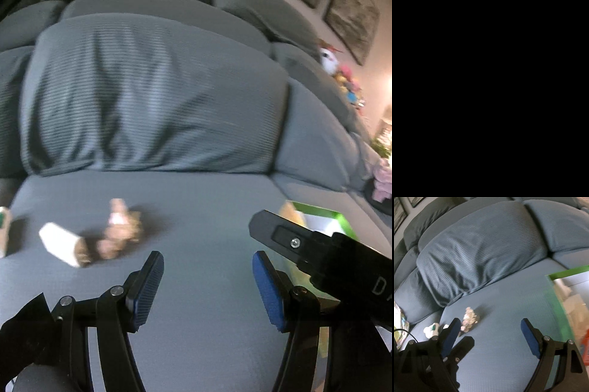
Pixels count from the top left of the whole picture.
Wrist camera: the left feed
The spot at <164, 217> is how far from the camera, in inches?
about 11.2 in

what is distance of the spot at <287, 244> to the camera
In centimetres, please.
about 8.8 cm

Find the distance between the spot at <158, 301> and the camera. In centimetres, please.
about 18.2 cm

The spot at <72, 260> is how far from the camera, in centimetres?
about 17.6 cm

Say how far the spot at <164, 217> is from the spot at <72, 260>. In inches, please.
about 6.0 in

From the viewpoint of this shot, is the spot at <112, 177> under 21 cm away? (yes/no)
no

